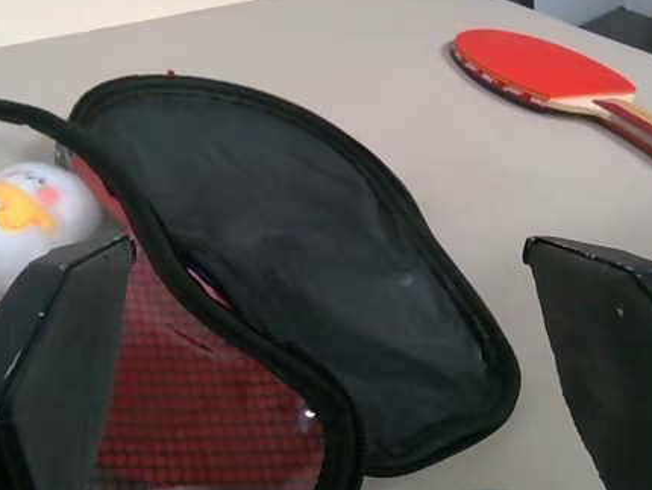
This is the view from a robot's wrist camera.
Of the surface at [431, 464] and the surface at [432, 352], which lies nearer to the camera?
surface at [431, 464]
Can you tell how far the surface at [590, 64] is from the camera in centimeters? A rough figure will do.
57
Estimate the real-world distance between the surface at [446, 440] and the surface at [90, 201]. Report lengths in centimeters. A rough figure will do.
16
From the camera's viewpoint, is the surface at [446, 440] closer in than the surface at [226, 474]? Yes or no?
no
